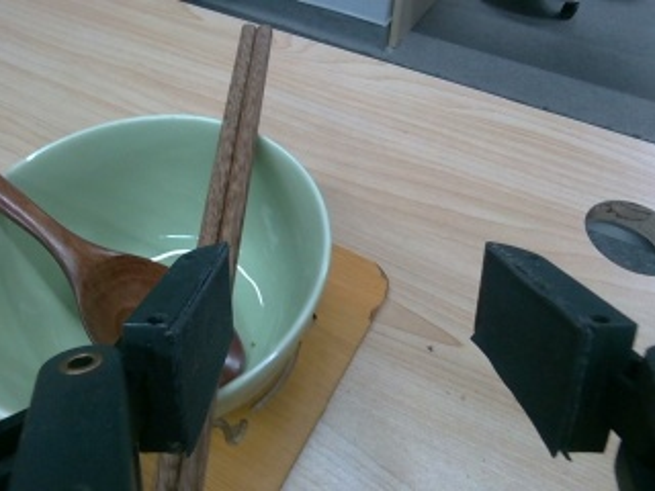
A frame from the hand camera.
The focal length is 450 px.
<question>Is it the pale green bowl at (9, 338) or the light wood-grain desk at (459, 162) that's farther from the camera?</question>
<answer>light wood-grain desk</answer>
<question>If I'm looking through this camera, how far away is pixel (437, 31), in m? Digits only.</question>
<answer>1.501</answer>
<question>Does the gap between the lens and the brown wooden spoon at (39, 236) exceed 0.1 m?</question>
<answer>yep</answer>
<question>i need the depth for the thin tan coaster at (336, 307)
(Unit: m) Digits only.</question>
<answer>0.200</answer>
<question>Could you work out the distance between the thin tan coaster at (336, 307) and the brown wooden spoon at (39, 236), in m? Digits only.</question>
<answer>0.118</answer>
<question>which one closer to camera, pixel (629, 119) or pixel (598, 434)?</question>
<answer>pixel (598, 434)</answer>
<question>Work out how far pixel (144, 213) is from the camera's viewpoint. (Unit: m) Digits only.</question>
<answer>0.191</answer>
